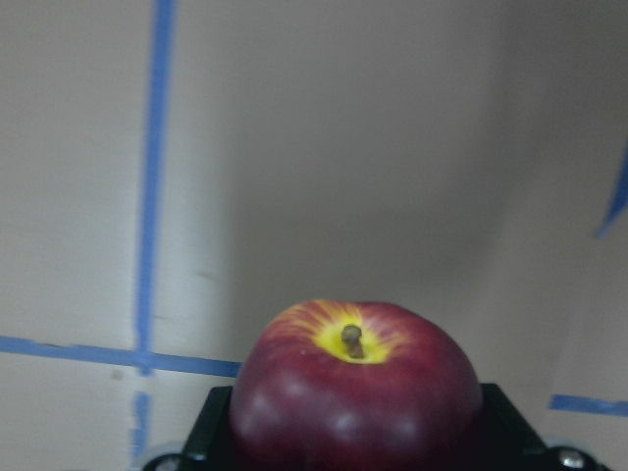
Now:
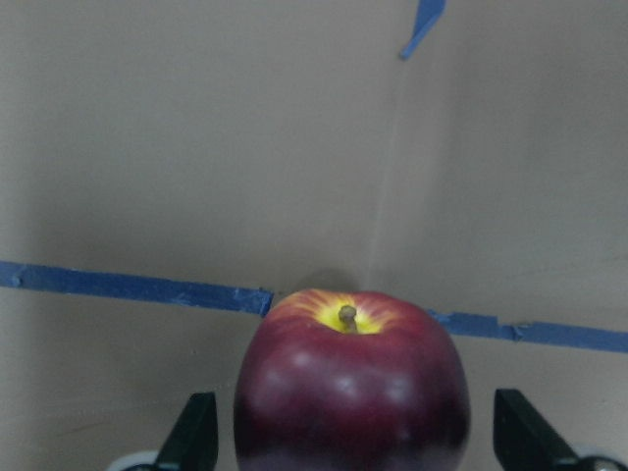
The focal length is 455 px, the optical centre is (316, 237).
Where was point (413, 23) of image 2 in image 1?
[605, 214]
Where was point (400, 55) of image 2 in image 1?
[594, 235]
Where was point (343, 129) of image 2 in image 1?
[551, 284]
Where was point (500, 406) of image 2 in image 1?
on the gripper
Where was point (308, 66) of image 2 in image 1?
[529, 245]
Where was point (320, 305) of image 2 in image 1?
moved
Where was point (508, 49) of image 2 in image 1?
out of view
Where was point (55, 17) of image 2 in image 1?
[366, 224]
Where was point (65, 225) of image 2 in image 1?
hidden
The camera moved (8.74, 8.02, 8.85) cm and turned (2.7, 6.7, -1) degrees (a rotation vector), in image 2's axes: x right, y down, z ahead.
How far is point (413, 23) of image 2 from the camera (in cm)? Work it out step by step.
Same point in image 1: (605, 214)
Lens distortion: small
Corrected for the turn = (605, 214) rotated by (-2.7, -6.7, 1) degrees = (535, 241)
Disparity in y = 241 - 23 = 218 px
Pixels from centre = 241 - 237 = 4 px
Depth = (focal length * move down - pixels from centre * move ahead) / disparity = (455 * 8.02 - 4 * 8.85) / 218 = (3649.1 - 35.4) / 218 = 3613.7 / 218 = 16.6 cm
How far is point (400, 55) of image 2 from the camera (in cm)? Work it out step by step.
Same point in image 1: (594, 235)
Lens distortion: small
Corrected for the turn = (594, 235) rotated by (-2.7, -6.7, 1) degrees = (526, 260)
Disparity in y = 260 - 55 = 205 px
Pixels from centre = 260 - 237 = 23 px
Depth = (focal length * move down - pixels from centre * move ahead) / disparity = (455 * 8.02 - 23 * 8.85) / 205 = (3649.1 - 203.55) / 205 = 3445.55 / 205 = 16.8 cm
